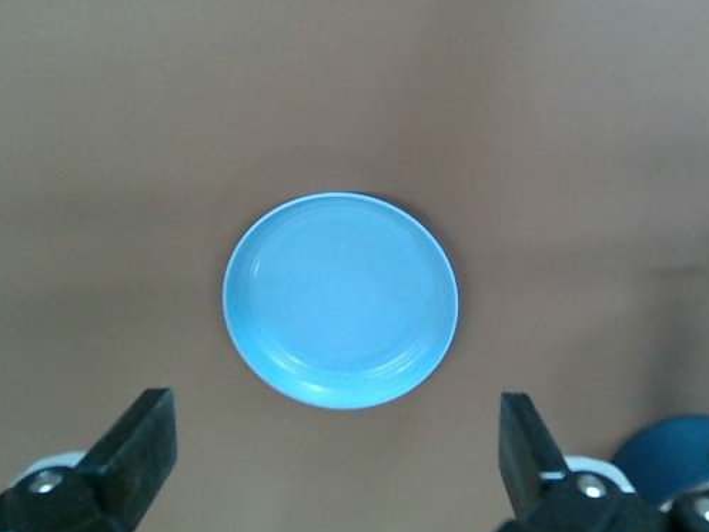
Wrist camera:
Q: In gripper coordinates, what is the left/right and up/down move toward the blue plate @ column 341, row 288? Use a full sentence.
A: The sideways and vertical offset from the gripper's axis to the blue plate @ column 341, row 288 is 1.8 cm to the left and 5.0 cm down.
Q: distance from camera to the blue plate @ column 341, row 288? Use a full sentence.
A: The distance from the camera to the blue plate @ column 341, row 288 is 48.0 cm.
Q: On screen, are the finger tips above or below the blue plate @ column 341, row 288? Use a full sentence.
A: In the photo, the finger tips are below the blue plate @ column 341, row 288.
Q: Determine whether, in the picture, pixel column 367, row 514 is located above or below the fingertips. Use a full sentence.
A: Pixel column 367, row 514 appears below the fingertips in the picture.
